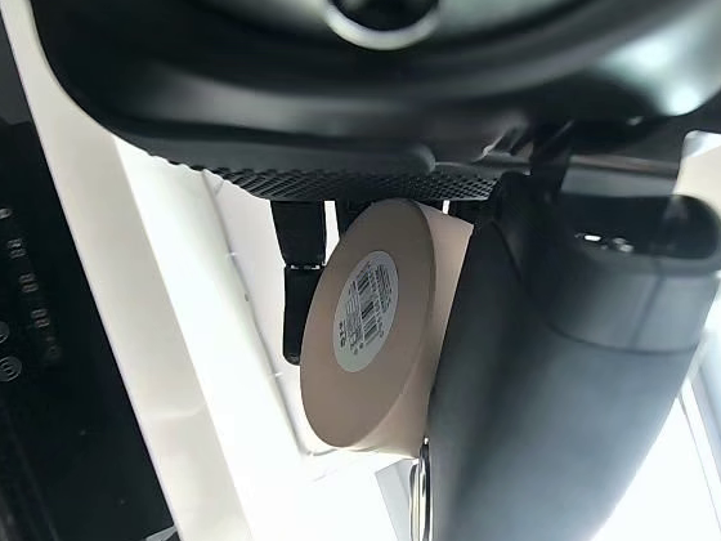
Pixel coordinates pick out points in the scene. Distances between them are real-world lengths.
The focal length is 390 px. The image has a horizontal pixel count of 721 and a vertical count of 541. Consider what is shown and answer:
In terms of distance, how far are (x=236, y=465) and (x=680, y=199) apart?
212mm

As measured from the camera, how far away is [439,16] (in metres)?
0.046

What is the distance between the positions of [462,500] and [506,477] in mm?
12

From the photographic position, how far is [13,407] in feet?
0.948

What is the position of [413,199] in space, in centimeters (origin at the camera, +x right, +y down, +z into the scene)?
(1.6, -2.1, 11.5)

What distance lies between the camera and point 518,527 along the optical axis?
0.072 m

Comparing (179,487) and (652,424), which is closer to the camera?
(652,424)

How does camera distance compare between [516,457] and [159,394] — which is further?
[159,394]

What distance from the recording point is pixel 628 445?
0.062 m

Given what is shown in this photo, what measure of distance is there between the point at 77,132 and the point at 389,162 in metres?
0.177

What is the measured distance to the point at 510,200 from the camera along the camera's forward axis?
0.064 metres

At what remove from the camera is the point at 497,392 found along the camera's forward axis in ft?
0.223

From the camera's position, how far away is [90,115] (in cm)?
6.0

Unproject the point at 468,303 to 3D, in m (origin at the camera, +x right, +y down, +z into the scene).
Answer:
(0.021, 0.006, 0.073)

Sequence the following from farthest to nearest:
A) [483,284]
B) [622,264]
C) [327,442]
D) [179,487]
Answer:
1. [179,487]
2. [327,442]
3. [483,284]
4. [622,264]

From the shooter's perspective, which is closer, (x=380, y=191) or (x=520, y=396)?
(x=520, y=396)

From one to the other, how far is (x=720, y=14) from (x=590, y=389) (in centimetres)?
5.2

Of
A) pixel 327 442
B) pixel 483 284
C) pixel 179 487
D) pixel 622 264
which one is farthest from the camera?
pixel 179 487

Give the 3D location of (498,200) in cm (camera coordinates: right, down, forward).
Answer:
(2.5, -1.2, 6.7)

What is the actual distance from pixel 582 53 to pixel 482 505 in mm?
78

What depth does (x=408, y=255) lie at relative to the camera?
9.4cm

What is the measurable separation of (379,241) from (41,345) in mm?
298

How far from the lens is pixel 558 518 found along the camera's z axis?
6.9cm
